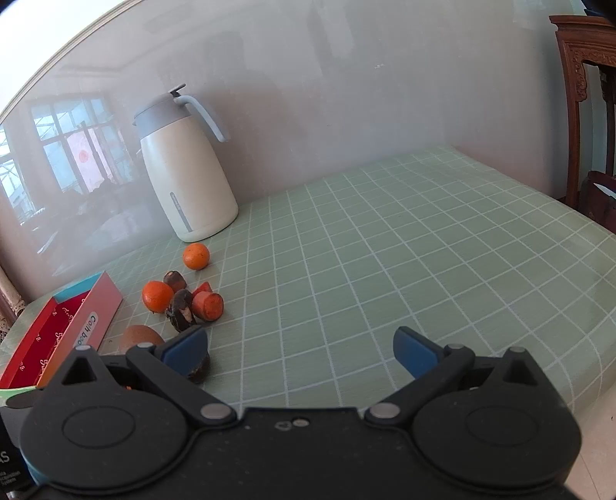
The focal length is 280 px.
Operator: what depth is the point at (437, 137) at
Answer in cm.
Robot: 54.8 centimetres
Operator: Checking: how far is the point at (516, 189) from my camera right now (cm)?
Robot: 31.2 centimetres
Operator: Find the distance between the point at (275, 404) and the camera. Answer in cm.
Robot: 18.9 centimetres
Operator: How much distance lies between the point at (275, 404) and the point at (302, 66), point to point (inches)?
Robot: 21.7 inches
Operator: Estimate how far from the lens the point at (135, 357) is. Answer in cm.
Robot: 7.4 centimetres
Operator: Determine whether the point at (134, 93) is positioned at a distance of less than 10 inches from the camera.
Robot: no
